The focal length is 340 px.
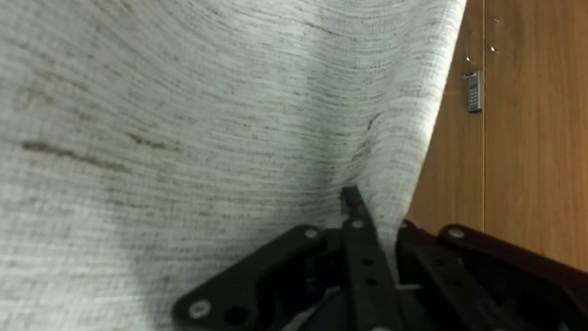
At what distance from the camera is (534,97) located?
92.4 cm

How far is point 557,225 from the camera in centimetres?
83.4

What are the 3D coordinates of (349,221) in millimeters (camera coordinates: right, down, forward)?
(21, 21, 131)

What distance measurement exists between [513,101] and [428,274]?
1083mm

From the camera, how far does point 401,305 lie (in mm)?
88

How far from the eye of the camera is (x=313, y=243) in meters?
0.116

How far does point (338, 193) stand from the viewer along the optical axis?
0.163m

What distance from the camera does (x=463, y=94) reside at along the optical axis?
1.115 meters

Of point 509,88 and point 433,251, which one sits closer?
point 433,251

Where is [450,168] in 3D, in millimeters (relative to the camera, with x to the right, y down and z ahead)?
(521, 5, 1129)

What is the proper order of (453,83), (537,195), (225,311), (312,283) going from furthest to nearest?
(453,83), (537,195), (312,283), (225,311)

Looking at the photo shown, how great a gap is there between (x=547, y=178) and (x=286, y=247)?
3.278ft

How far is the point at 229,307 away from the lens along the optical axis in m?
0.087

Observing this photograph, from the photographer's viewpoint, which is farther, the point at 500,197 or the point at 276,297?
the point at 500,197

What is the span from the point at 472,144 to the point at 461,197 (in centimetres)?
17.3

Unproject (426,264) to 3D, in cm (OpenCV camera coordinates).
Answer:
(3.7, 2.8, 9.6)

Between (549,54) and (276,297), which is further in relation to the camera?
(549,54)

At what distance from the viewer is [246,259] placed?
4.19 inches

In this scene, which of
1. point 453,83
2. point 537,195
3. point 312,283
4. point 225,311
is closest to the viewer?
point 225,311

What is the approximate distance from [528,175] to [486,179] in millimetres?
120

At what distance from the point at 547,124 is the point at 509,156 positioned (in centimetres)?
12.4

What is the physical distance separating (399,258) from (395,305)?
3.7 centimetres

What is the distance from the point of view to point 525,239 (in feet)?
2.934
